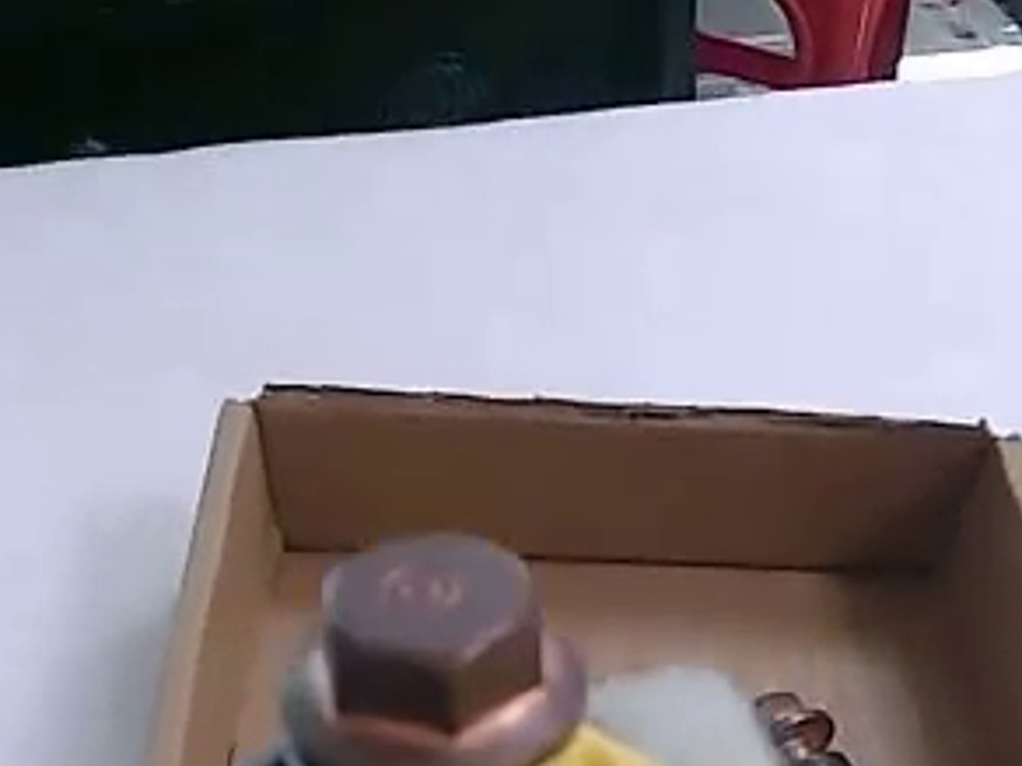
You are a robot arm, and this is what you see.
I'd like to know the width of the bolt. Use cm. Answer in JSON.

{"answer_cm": 1.6}

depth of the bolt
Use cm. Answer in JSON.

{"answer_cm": 11.5}

